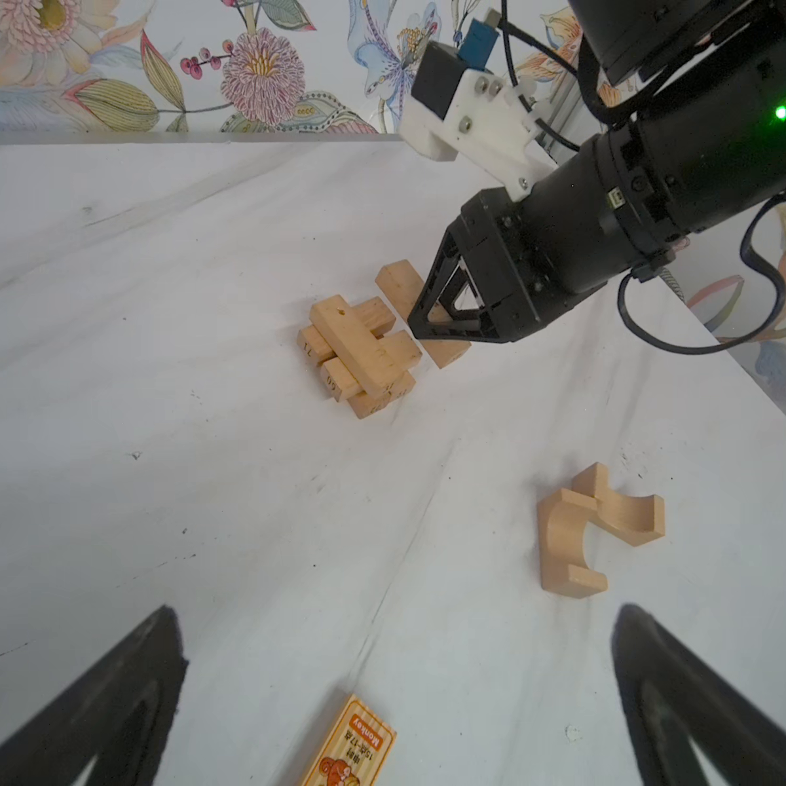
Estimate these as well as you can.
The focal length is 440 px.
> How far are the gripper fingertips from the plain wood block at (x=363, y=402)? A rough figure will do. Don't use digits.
Nine inches
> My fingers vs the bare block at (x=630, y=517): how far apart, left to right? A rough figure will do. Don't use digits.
Seven inches right
